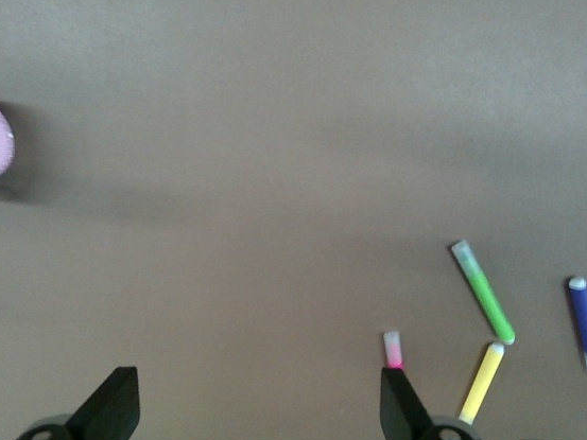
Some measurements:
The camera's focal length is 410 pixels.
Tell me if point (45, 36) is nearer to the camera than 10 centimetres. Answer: no
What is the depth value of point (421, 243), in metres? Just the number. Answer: 0.405
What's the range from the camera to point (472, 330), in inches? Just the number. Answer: 17.2
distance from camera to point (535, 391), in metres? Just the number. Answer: 0.466
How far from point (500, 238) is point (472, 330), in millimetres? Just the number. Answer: 107
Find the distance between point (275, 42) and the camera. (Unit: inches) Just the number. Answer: 13.6
